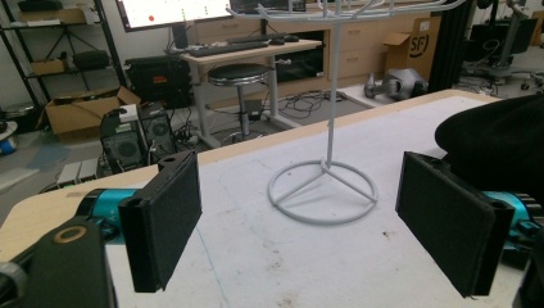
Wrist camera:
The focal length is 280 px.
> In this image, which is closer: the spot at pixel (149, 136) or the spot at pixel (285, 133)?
the spot at pixel (285, 133)
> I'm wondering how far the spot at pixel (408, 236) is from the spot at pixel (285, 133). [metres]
0.32m
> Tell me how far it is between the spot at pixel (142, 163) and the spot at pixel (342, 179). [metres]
1.39m
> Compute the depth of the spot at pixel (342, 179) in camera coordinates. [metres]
0.35m
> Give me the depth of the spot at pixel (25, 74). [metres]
2.56m
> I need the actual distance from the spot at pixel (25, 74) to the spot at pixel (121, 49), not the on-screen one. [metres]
0.86m
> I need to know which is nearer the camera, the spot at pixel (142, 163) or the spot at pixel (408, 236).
the spot at pixel (408, 236)
